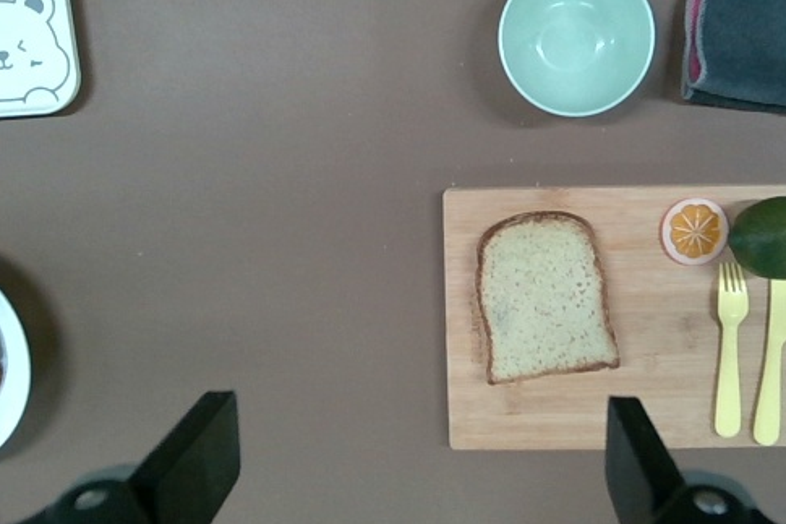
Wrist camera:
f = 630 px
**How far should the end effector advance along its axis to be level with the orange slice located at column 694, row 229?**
366 millimetres forward.

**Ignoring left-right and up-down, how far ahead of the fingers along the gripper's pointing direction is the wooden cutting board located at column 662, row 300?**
Roughly 372 millimetres.

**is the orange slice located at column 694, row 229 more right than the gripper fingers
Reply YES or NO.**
YES

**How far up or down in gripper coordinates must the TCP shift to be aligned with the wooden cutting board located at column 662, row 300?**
It's 87 millimetres down in the gripper's frame.

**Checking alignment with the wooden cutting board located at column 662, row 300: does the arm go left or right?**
Should be right.

